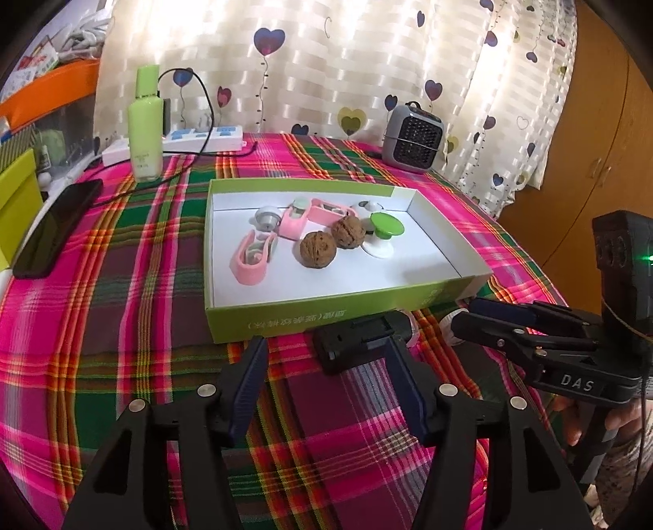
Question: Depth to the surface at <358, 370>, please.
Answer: 5.8 in.

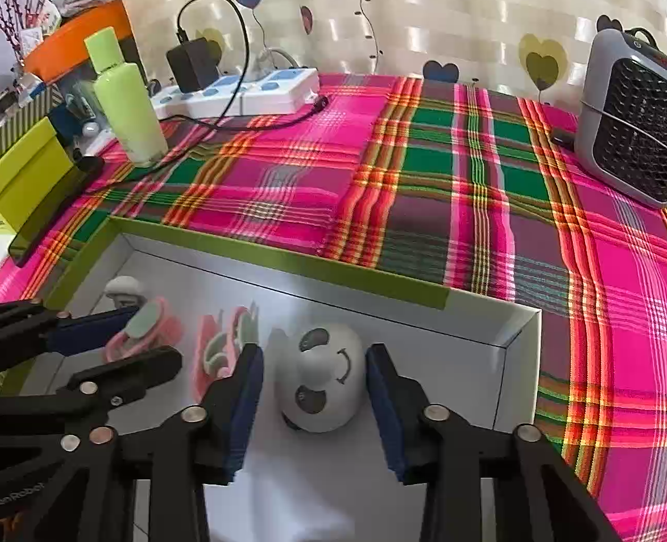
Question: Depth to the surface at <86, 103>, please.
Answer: 14.2 in.

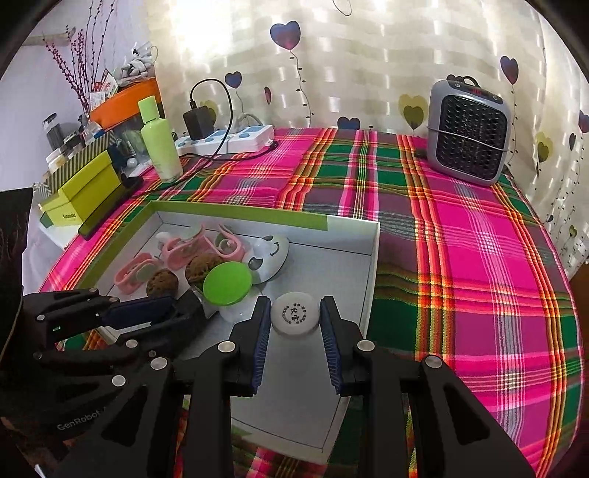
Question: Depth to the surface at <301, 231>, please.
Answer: 7.0 in.

